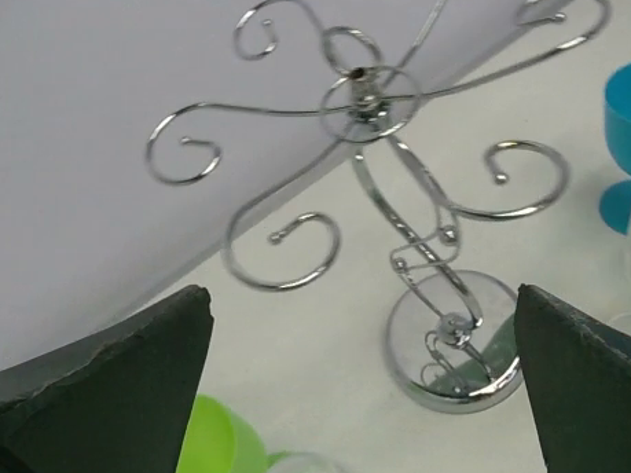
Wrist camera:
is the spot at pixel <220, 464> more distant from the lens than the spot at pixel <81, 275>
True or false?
false
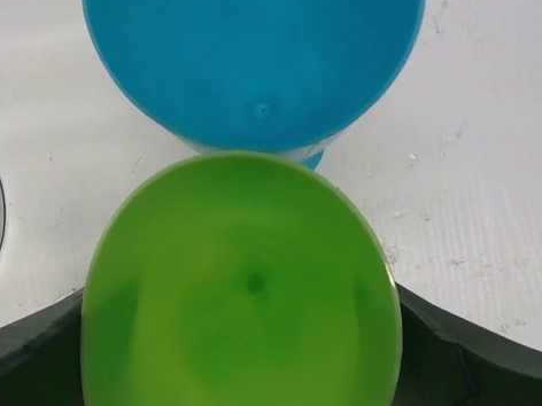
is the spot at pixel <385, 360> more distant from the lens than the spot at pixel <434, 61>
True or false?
false
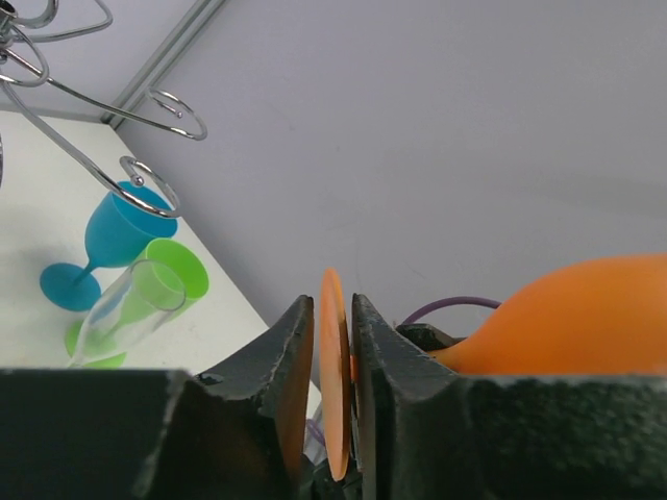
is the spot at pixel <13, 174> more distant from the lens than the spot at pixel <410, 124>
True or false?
false
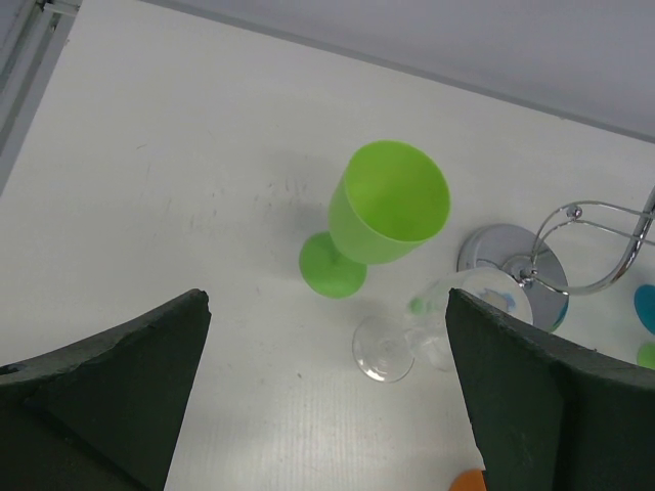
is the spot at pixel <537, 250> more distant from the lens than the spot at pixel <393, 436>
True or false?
true
